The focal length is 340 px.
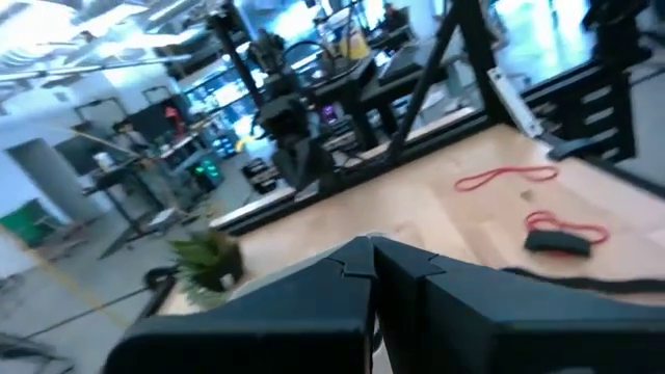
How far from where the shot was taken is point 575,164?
17.18 inches

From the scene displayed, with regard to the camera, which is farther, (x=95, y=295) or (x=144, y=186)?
(x=144, y=186)

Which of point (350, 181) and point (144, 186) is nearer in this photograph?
point (350, 181)

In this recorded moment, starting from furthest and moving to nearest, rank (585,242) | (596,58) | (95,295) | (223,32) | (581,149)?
(95,295)
(223,32)
(596,58)
(581,149)
(585,242)

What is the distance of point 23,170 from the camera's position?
184.09 inches

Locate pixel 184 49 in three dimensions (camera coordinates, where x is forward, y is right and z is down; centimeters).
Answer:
(466.0, -210.2, -198.1)

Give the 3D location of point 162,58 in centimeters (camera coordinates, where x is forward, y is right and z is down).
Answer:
(462.6, -239.0, -183.9)

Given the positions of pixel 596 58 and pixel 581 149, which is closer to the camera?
pixel 581 149

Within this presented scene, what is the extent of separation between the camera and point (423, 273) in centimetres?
7.0

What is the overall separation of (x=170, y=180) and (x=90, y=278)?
1.43m

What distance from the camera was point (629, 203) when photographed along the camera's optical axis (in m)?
0.34

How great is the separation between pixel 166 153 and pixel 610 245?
482.0 cm

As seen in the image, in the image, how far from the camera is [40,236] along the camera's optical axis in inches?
193.08

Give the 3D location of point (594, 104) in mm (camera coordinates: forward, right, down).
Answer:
(621, 485, -162)

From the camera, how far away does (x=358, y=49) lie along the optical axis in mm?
1386

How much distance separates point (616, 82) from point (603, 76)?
0.095 feet

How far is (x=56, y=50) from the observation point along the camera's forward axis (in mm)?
4278

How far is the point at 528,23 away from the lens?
3.63 metres

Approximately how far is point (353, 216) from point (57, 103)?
5.58 m

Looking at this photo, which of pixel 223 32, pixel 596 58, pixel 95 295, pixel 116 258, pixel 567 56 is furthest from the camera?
pixel 116 258

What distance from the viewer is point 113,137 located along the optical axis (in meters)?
4.12

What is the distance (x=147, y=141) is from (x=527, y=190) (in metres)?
4.80

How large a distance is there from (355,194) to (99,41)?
17.389 feet
